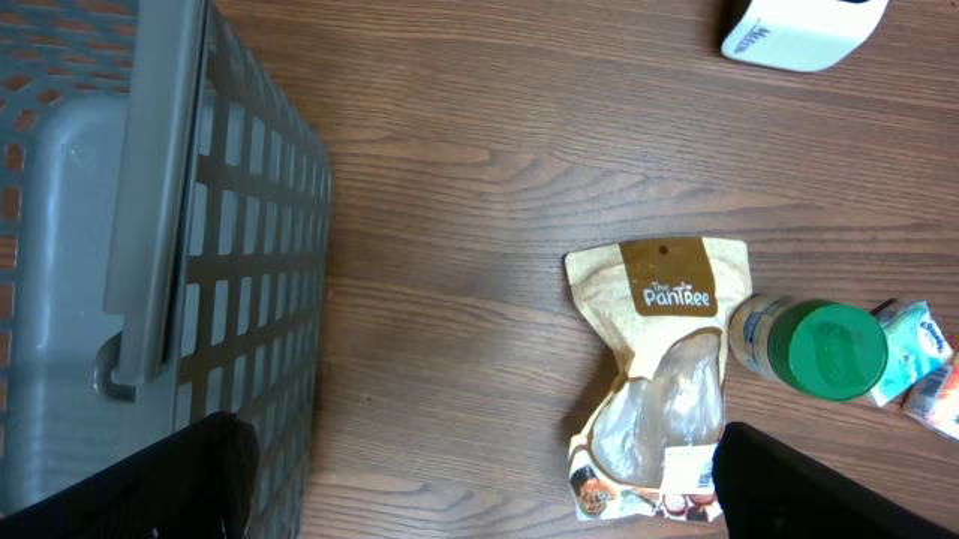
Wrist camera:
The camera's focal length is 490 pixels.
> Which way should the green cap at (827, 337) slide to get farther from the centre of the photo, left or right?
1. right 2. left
1
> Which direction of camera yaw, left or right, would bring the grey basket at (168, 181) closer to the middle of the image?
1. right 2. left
2
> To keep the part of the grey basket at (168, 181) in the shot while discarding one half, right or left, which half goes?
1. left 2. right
2
